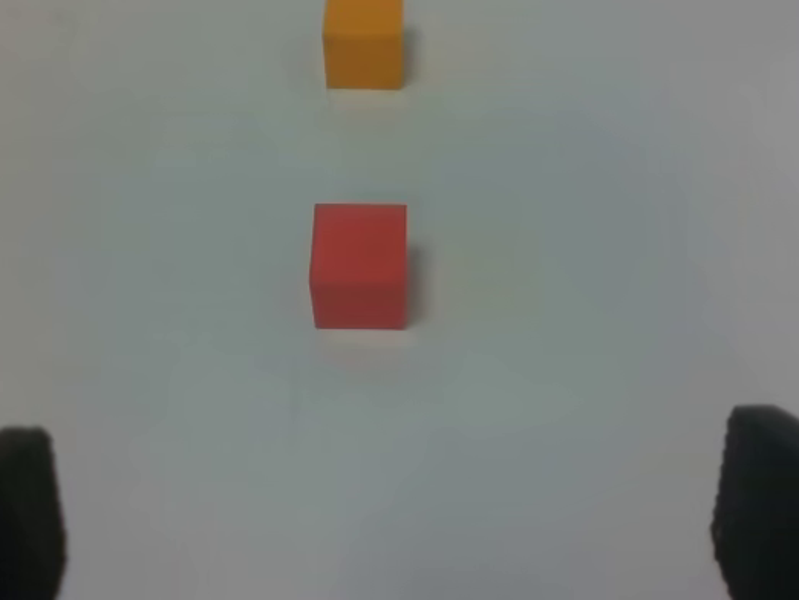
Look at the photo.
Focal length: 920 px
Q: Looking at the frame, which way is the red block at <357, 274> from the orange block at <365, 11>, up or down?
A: down
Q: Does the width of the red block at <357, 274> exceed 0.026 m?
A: yes
